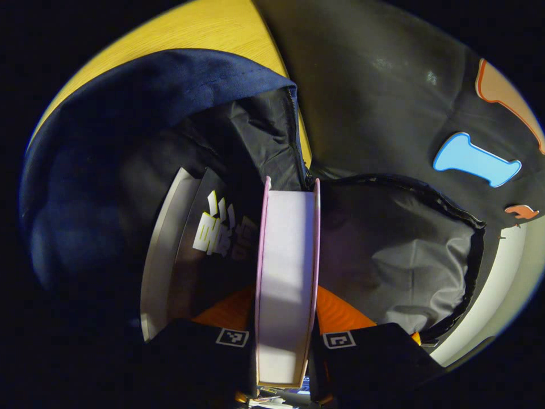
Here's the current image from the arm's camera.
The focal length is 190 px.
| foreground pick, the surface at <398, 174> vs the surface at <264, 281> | surface at <264, 281> |
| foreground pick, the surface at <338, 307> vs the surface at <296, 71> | surface at <338, 307> |
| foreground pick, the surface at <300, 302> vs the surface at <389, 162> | surface at <300, 302> |
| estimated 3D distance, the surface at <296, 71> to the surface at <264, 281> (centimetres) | 19 |
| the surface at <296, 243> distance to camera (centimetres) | 10 |
